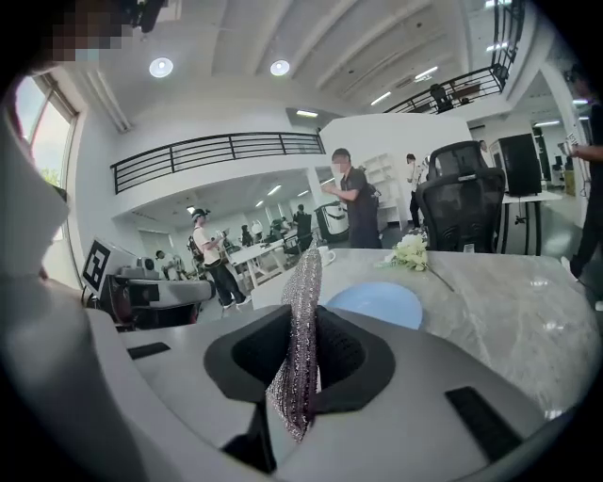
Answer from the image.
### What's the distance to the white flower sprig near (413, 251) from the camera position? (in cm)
46.8 cm

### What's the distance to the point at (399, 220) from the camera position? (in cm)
301.8 cm

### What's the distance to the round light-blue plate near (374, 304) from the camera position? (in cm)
36.7 cm

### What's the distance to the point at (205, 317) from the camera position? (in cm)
187.1 cm

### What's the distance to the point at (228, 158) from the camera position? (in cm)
306.7 cm

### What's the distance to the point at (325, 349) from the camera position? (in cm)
8.0 cm

